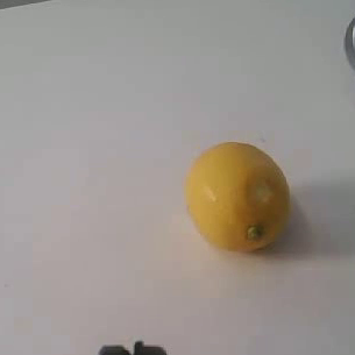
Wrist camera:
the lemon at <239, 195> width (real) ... 5 cm.
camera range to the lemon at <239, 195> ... 28 cm.
